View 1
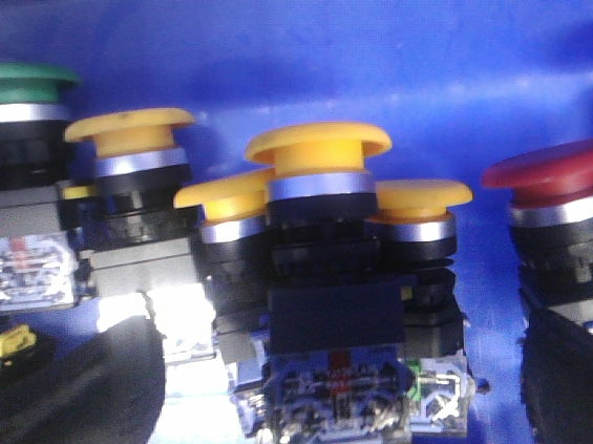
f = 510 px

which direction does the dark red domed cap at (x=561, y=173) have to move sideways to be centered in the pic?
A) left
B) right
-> A) left
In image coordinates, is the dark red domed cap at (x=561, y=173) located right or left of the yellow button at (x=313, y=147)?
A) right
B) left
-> A) right
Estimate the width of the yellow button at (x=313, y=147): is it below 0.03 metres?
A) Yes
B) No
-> A) Yes
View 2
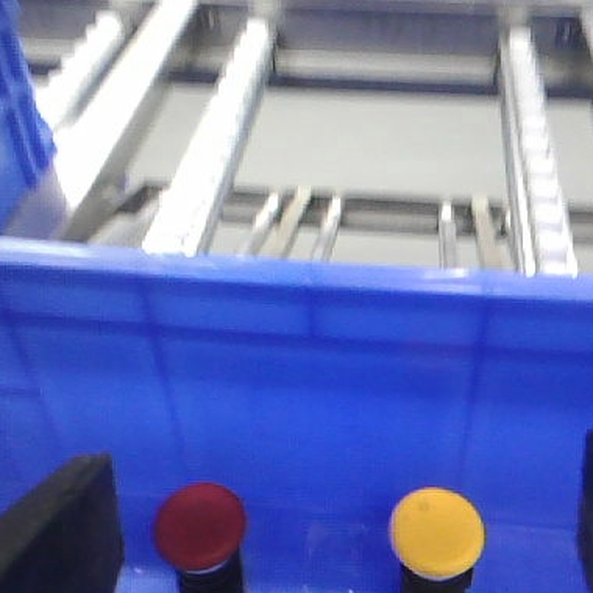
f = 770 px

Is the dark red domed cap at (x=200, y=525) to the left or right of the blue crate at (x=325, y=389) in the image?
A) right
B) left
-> B) left
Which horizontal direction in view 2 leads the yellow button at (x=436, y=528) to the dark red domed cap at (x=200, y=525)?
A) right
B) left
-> B) left
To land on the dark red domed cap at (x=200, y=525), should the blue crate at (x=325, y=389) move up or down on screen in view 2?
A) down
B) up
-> A) down
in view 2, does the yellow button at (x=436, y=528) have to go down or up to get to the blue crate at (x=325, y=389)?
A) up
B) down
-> A) up
